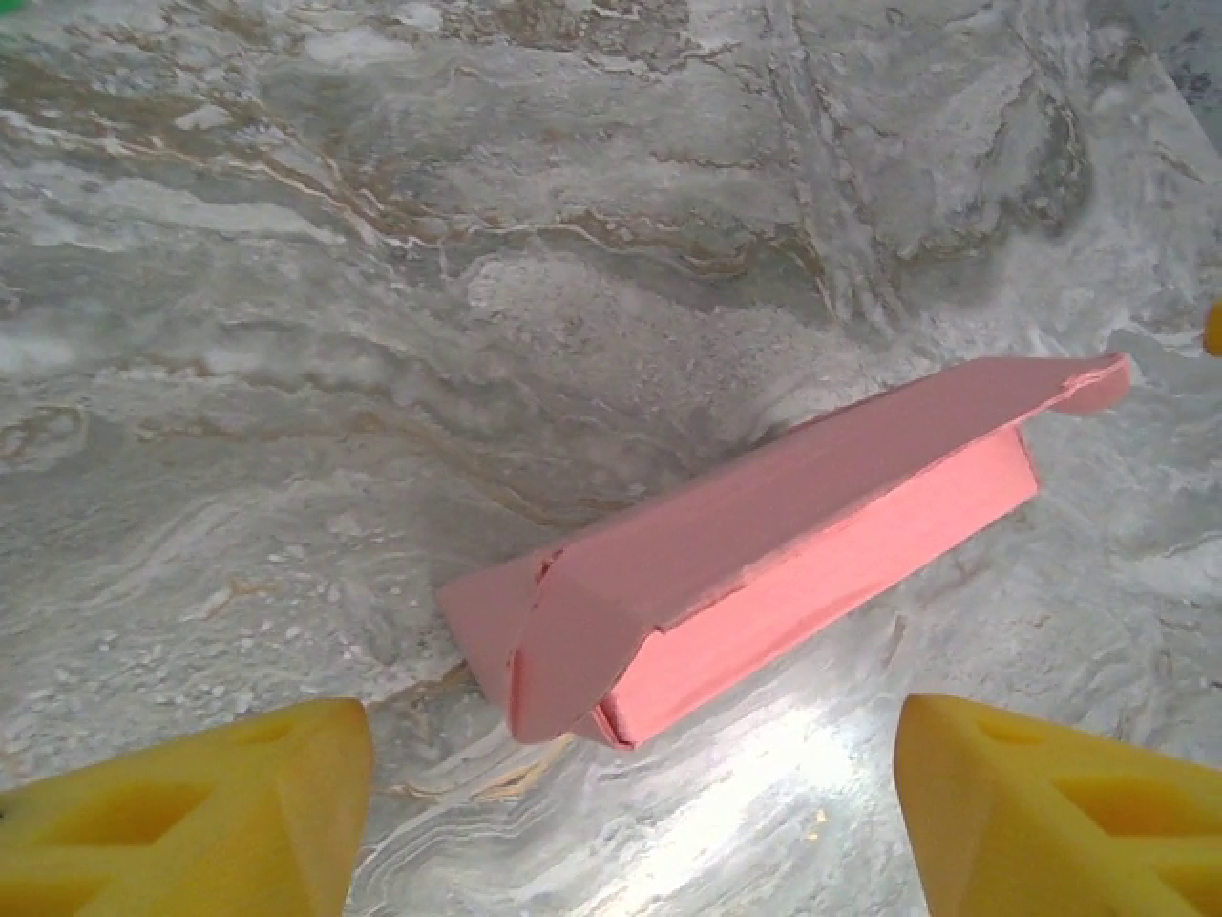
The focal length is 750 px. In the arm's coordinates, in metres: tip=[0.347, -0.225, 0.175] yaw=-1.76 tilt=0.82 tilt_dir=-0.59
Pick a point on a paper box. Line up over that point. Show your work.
Paper box: pixel (604, 635)
Where the gripper would land: (538, 726)
Gap right in the image ≈ 0.009 m
Gap up in the image ≈ 0.015 m
Image right, in the arm's axes = (cos(yaw), sin(yaw)) = (cos(-1.76), sin(-1.76)) = (-0.188, -0.982)
Image up, in the arm's axes = (-sin(yaw), cos(yaw)) = (0.982, -0.188)
Move = gap right * image right + gap up * image up = 0.009 * (-0.188, -0.982) + 0.015 * (0.982, -0.188) = (0.013, -0.012) m
Target = tip + move = (0.347, -0.225) + (0.013, -0.012) = (0.360, -0.237) m
Distance to move = sqrt(0.013^2 + (-0.012)^2) = 0.018 m
Lined up before the move (within 0.02 m)? 0.018 < 0.02, so yes
